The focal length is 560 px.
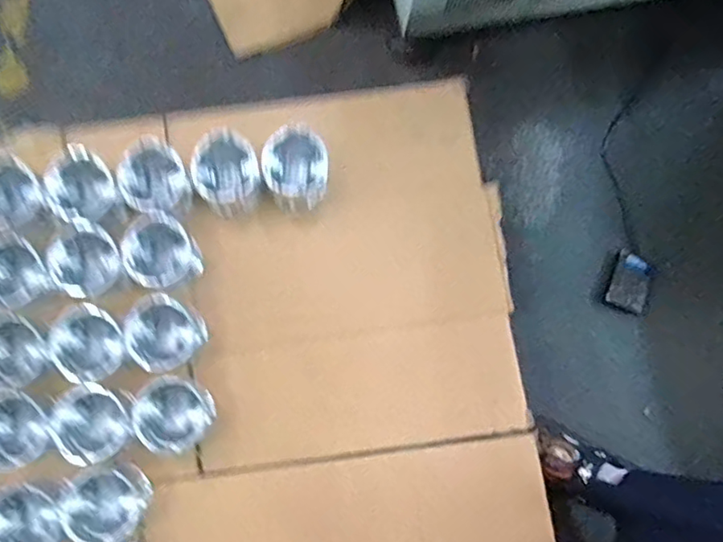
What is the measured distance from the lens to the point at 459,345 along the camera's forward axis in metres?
0.822

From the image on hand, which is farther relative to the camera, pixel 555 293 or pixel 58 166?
pixel 555 293

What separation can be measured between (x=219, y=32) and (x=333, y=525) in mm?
944

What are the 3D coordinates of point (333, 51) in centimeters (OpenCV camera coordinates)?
(-5.9, -44.8, 114.0)

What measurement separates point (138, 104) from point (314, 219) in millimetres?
535

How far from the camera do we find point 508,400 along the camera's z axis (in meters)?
0.808

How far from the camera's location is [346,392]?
798 millimetres

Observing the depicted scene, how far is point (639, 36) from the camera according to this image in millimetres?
1261

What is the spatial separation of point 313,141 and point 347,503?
0.508m

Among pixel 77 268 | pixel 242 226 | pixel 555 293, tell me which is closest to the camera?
pixel 77 268

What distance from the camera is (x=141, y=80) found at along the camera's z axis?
111.1 centimetres

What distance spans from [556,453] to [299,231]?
55.2cm

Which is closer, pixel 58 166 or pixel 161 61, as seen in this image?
pixel 58 166

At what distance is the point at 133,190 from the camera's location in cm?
76.3

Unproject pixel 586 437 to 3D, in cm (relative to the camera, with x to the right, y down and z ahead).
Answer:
(40.3, 29.8, 103.3)

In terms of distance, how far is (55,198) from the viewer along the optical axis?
0.750 m

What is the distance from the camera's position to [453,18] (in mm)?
1064

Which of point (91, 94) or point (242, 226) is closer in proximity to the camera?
point (242, 226)

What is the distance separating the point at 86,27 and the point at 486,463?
113.5 cm

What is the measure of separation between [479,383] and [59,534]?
1.919 ft

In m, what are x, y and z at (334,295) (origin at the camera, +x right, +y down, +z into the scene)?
(-0.040, 0.036, 0.812)

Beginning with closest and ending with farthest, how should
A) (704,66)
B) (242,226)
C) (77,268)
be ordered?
1. (77,268)
2. (242,226)
3. (704,66)

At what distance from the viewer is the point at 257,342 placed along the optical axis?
80.7 centimetres
